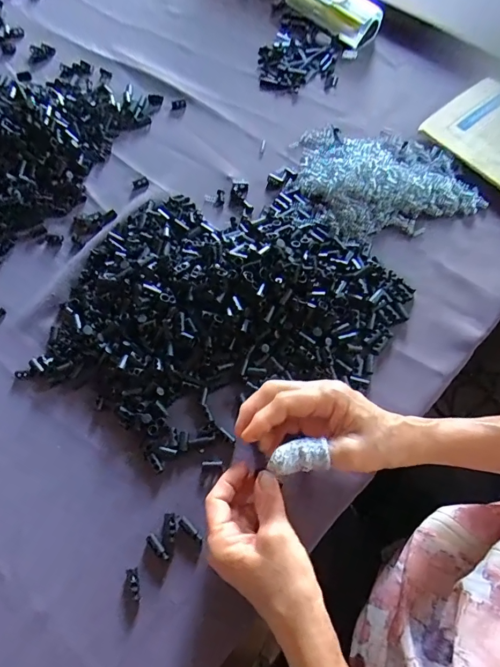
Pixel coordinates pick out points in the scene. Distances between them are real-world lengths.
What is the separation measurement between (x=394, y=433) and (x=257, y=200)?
30.7cm

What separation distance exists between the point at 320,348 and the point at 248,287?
0.09 metres

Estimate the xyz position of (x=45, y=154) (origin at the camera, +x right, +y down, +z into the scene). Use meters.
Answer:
(-0.237, -0.201, 0.498)

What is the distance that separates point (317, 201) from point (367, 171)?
58 mm

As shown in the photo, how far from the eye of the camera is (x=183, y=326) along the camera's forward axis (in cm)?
38.5

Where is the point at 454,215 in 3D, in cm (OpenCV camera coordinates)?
(22.1, -12.3, 47.9)

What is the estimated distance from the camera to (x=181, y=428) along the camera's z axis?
1.205ft

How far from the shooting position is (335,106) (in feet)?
1.86

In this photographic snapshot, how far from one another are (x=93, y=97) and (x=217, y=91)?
0.16 m

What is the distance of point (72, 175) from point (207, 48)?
0.888 ft

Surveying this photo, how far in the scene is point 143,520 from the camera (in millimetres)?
337

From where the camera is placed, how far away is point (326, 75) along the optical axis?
0.59 meters

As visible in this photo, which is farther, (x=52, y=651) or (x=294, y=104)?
(x=294, y=104)

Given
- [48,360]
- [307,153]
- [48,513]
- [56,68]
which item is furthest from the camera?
[56,68]

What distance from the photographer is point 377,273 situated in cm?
43.8

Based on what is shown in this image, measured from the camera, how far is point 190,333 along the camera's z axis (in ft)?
1.26

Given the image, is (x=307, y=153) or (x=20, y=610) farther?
(x=307, y=153)

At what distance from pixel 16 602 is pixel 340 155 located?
0.55 metres

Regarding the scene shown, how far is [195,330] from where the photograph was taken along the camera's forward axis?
1.261 feet

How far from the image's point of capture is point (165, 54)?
613mm

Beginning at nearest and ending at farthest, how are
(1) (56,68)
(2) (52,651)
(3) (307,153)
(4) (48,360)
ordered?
1. (2) (52,651)
2. (4) (48,360)
3. (3) (307,153)
4. (1) (56,68)

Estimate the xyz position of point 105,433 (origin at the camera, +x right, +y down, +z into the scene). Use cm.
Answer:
(-13.3, 9.4, 36.7)
